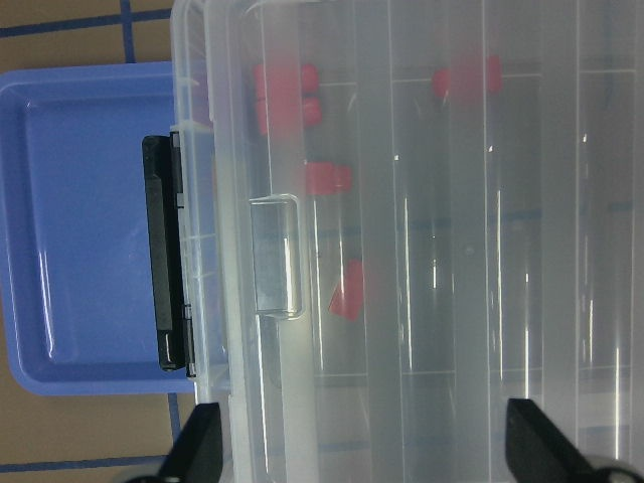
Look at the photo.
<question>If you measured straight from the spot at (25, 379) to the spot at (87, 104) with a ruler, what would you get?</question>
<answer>approximately 295 millimeters</answer>
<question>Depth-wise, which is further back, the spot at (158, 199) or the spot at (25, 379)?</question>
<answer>the spot at (25, 379)</answer>
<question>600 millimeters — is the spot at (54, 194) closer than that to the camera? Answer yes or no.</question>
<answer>yes</answer>
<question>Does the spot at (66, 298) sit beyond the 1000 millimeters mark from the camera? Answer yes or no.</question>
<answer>no</answer>
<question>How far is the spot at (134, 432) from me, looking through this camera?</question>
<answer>approximately 516 millimeters</answer>
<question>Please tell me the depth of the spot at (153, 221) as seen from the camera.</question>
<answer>approximately 343 millimeters</answer>
